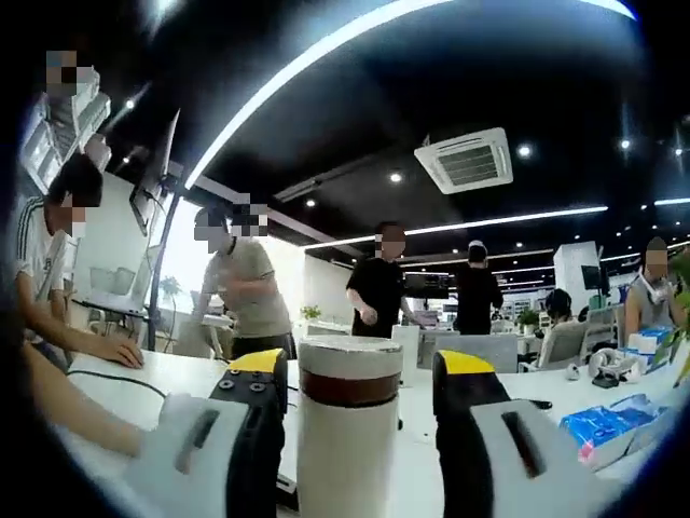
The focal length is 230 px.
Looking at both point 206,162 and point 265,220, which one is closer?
point 206,162

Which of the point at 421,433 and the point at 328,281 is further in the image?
the point at 328,281

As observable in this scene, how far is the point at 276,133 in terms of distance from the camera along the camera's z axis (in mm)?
2398

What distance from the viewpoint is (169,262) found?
2.971 m

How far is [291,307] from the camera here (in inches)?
196.06

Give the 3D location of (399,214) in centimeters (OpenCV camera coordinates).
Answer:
(76.2, -68.2, 407.1)

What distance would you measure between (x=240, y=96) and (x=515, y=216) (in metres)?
4.406

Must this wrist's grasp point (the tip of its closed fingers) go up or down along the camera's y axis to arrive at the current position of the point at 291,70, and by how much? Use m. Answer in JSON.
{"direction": "up", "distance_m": 1.407}

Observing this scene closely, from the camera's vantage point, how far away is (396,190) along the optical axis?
3386mm

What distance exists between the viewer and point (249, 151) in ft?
8.801

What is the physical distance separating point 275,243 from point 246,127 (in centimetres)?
306.5

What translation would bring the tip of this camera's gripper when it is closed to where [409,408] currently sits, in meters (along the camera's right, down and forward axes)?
(0.116, 0.330, 0.327)

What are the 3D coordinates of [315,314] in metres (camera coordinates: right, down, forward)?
(-0.800, 1.192, 4.165)

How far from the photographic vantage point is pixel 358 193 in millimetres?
3601

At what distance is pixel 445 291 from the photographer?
109.51 inches

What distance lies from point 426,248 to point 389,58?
445.0 centimetres

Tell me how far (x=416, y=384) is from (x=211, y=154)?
287.7cm

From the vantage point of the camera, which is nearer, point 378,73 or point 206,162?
point 378,73

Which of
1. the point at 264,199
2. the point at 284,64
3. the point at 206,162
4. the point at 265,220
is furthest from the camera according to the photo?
the point at 265,220

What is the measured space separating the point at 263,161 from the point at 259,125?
693 mm

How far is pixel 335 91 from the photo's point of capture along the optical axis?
182.6 cm

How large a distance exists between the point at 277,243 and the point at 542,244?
6.493 meters

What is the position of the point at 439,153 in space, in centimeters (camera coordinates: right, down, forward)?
(84.5, -101.2, 210.0)

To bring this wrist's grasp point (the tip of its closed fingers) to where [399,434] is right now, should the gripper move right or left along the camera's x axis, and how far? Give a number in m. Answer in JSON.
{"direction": "right", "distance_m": 0.067}

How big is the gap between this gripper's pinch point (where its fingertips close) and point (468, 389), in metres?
0.067

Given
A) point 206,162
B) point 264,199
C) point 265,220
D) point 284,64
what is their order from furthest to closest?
point 265,220, point 264,199, point 206,162, point 284,64

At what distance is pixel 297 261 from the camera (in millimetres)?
5380
